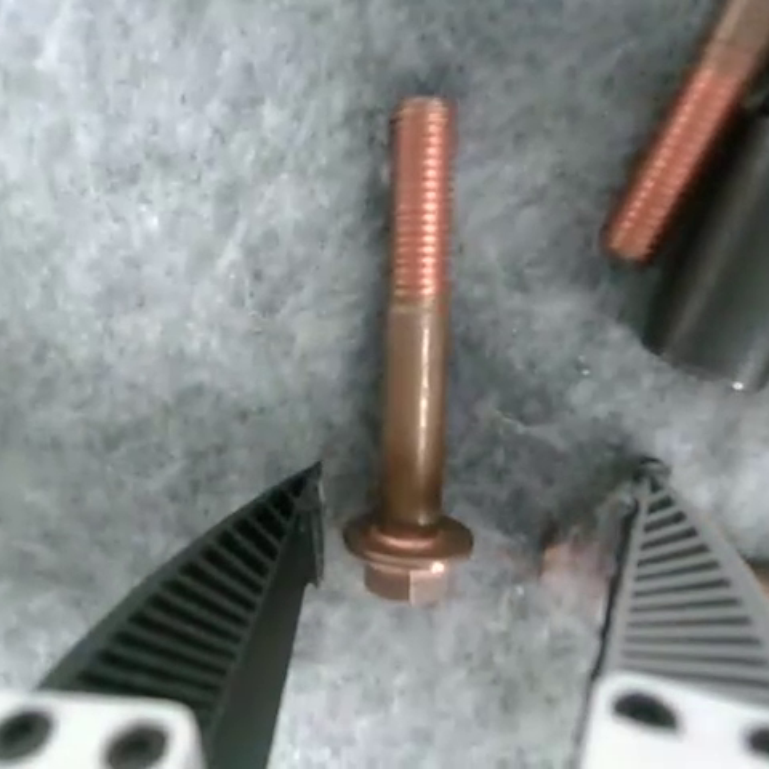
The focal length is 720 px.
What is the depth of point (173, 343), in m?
0.12
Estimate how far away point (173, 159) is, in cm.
10.8
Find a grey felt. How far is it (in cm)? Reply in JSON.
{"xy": [84, 242], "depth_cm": 11.3}
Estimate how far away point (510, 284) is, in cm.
11.0
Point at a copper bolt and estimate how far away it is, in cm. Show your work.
Position in the image: (417, 321)
Endpoints: (392, 190), (411, 602)
Apparent span = sqrt((411 - 392)**2 + (602 - 190)**2) = 412 px
Actual span ~ 6.0 cm
Distance = focal length * actual span / apparent span = 720 * 6.0 / 412 = 10.5 cm
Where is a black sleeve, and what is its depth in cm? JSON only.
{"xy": [739, 273], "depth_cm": 9.3}
